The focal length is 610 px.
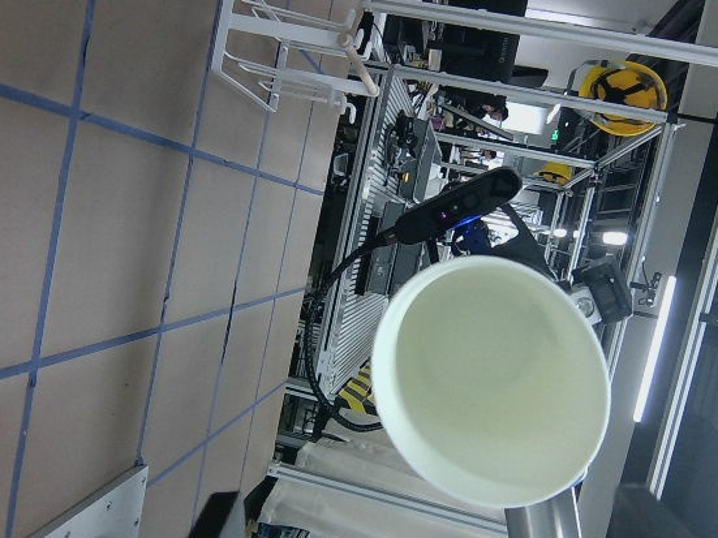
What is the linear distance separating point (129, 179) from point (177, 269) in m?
0.187

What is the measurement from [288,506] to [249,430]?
0.886 metres

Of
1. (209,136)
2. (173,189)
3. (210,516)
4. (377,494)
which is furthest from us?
(377,494)

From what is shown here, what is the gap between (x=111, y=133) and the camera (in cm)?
63.6

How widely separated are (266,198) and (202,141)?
11.58 inches

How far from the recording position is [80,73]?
57.1 centimetres

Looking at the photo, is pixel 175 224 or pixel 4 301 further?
pixel 175 224

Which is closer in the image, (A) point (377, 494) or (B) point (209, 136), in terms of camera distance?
(B) point (209, 136)

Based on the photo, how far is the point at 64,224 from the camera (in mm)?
592

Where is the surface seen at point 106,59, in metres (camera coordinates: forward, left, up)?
(0.603, 0.244, 0.203)

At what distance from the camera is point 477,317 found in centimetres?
29.6

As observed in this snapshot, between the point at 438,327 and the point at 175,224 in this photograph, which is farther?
the point at 175,224

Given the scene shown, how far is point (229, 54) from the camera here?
0.864 meters

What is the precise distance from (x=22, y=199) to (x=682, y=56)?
4.636 feet

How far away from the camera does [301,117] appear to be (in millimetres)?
1221

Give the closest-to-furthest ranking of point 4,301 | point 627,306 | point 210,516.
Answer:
point 210,516 < point 627,306 < point 4,301

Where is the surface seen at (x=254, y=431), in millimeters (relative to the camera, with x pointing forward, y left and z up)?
(1339, 228, -357)

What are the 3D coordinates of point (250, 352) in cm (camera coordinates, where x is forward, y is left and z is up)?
(120.5, 21.2, -16.4)

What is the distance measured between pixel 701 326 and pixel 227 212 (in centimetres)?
106.6

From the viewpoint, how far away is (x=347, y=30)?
807mm

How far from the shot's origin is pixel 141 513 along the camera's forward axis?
33.58 inches

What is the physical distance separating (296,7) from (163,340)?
2.004 feet

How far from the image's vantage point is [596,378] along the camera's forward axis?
26.6 cm
